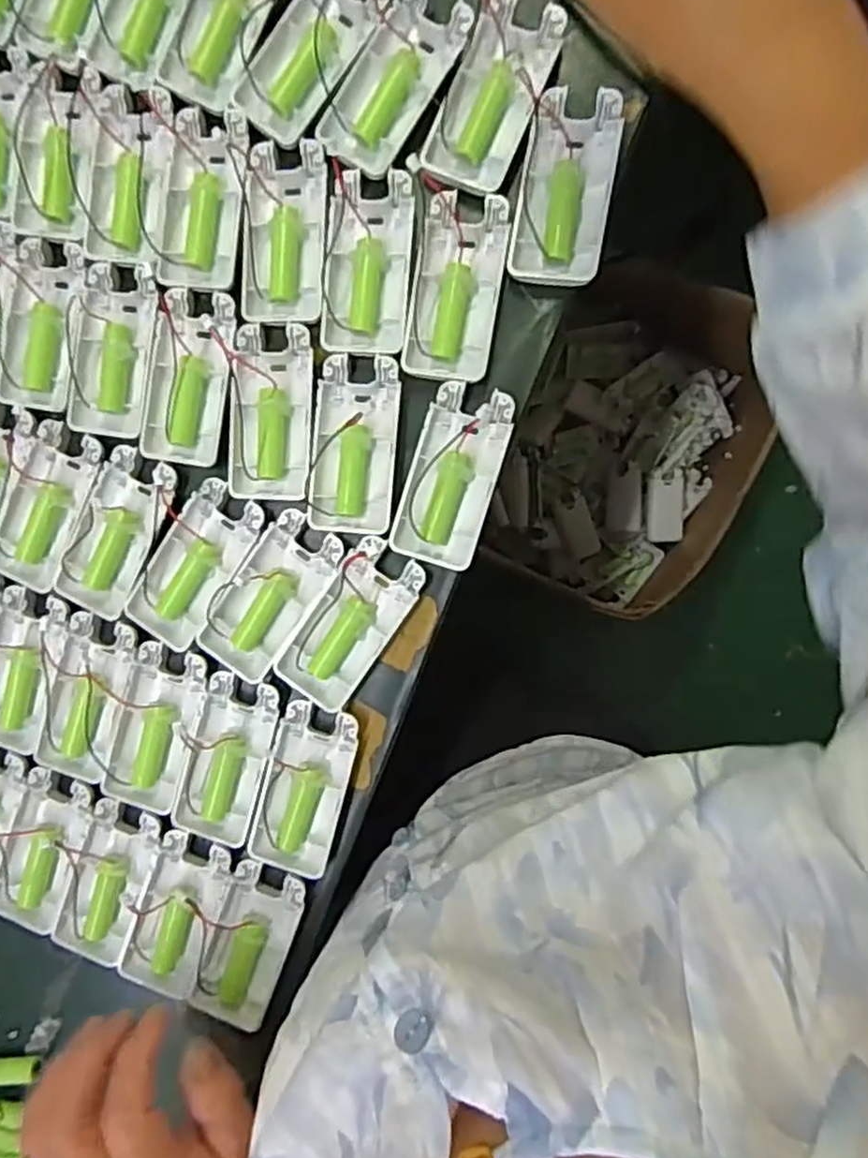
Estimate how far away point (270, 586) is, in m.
0.403
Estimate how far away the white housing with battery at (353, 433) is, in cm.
40.3
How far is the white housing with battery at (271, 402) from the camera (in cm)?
41.0
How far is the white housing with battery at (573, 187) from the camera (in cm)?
37.6
